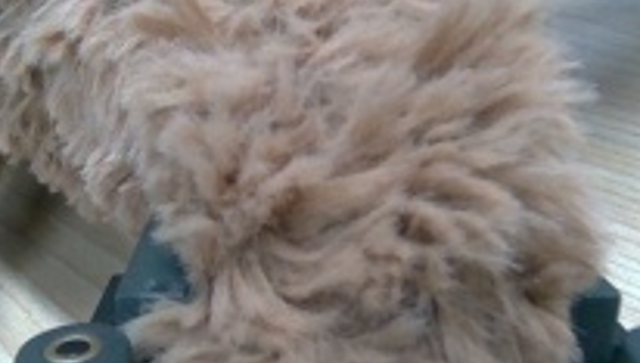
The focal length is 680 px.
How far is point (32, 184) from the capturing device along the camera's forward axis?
0.666ft

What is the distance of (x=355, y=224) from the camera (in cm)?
6.8

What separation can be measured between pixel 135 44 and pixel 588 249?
2.22 inches

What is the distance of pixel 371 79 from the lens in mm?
73

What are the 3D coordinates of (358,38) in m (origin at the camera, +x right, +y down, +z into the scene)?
(0.004, -0.016, 0.076)

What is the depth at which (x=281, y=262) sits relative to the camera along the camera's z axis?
6.8 centimetres

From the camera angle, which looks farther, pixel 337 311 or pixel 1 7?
pixel 1 7

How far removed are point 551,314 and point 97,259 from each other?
132 mm

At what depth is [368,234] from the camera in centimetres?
6.8

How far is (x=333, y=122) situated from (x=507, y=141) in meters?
0.02

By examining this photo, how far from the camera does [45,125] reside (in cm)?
10.2

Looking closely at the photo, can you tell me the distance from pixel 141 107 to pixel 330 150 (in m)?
0.02

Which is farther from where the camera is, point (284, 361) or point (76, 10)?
point (76, 10)

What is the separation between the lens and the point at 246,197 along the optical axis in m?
0.07

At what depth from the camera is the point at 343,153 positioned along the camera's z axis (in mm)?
70

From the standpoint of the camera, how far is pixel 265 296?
6.7cm

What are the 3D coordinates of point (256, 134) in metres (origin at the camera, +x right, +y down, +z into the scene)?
(-0.007, -0.005, 0.072)

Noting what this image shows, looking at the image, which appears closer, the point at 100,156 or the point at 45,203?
the point at 100,156

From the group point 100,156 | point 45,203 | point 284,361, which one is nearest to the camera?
point 284,361

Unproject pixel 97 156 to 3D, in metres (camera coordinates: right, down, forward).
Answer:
(-0.029, -0.003, 0.088)

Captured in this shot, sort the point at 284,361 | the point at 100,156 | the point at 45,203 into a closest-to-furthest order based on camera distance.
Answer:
1. the point at 284,361
2. the point at 100,156
3. the point at 45,203

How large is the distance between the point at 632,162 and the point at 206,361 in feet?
0.39
